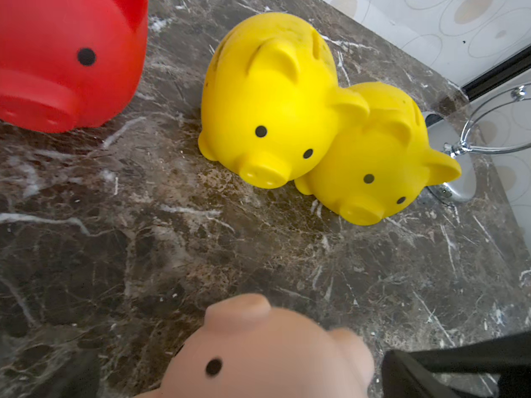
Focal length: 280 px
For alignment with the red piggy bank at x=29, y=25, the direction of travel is left.
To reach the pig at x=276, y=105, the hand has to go right.
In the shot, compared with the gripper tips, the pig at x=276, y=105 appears higher.
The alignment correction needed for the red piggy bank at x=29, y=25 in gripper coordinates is 8 cm left and 10 cm up.
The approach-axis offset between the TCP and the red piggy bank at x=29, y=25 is 7 cm.
